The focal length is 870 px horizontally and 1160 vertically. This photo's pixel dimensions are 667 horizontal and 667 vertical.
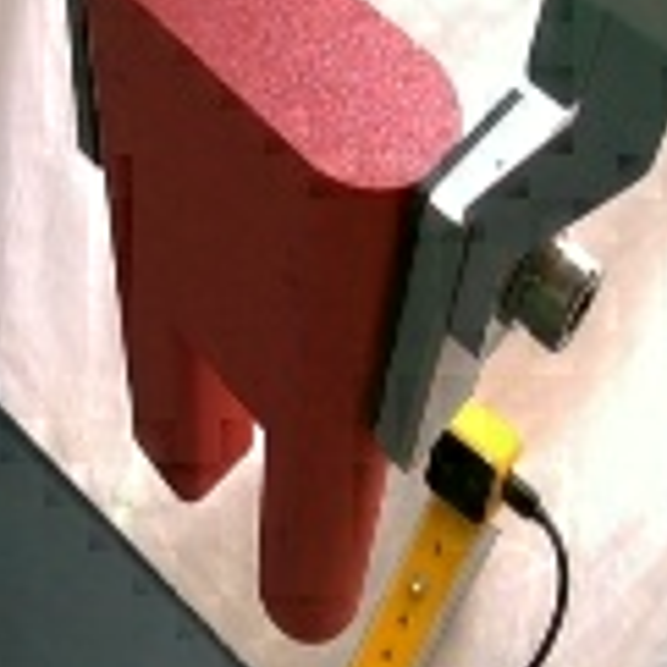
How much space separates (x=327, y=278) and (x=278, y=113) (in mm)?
17

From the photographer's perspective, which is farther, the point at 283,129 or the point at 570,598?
the point at 570,598

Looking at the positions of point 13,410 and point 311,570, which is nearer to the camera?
point 311,570

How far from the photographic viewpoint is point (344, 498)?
0.140m

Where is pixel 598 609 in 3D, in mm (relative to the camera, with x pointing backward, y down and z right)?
(-549, 128, 160)

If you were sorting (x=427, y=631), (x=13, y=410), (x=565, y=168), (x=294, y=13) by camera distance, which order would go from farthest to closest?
(x=13, y=410) → (x=427, y=631) → (x=294, y=13) → (x=565, y=168)

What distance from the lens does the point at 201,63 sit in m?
0.113

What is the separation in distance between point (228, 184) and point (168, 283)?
0.029 m

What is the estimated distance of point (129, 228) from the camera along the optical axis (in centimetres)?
14.4

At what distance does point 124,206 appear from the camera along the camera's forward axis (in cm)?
14.3

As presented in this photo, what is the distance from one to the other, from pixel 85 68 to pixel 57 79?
0.687 m

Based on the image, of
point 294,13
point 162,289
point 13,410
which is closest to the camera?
point 294,13

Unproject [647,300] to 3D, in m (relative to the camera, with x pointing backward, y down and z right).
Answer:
(-0.582, -0.014, 0.195)

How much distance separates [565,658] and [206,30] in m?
0.496

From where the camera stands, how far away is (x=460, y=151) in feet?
0.344

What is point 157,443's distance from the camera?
6.93 inches

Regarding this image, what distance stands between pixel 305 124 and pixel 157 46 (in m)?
0.026

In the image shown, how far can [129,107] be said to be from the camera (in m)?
0.129

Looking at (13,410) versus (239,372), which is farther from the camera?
(13,410)

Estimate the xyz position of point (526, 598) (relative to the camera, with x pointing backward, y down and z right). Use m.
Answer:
(-0.573, 0.129, 0.123)

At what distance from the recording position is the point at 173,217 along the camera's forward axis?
132mm

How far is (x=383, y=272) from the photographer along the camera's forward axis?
0.111 metres
